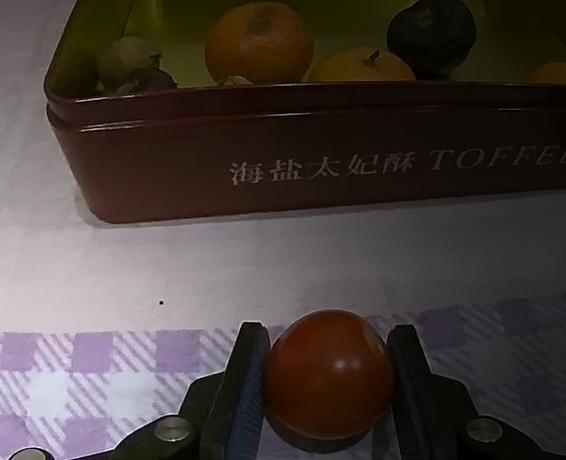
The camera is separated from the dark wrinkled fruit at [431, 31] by 7.1 inches.
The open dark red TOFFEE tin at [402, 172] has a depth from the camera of 5.7 inches.
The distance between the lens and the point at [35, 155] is 6.7 inches.
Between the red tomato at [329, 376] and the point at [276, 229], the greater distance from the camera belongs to the point at [276, 229].
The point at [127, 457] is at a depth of 2.8 inches.
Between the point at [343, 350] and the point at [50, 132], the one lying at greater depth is the point at [50, 132].
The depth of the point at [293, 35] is 6.5 inches.
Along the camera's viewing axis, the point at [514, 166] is 5.8 inches out.
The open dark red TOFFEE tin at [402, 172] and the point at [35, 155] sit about 5.4 inches from each other.
